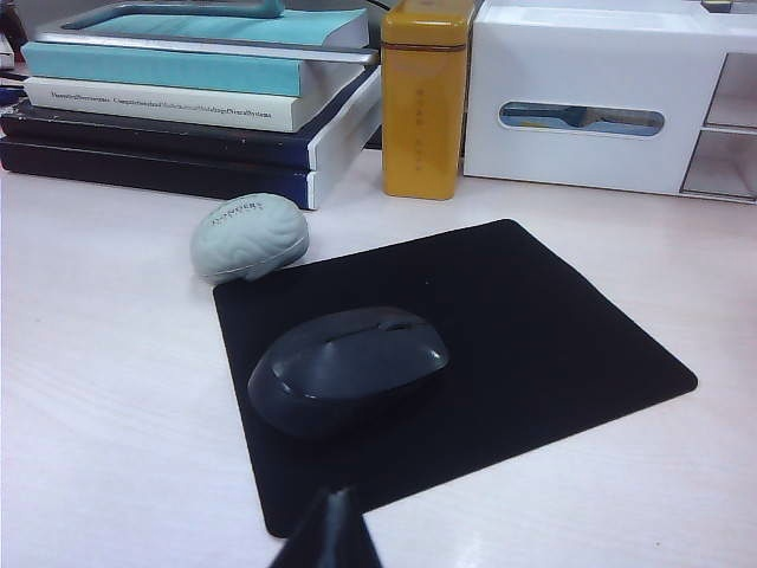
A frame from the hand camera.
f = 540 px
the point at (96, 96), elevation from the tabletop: 0.063 meters.
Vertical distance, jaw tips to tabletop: 0.122 meters.
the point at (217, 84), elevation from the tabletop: 0.077 meters.
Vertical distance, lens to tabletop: 0.209 meters.
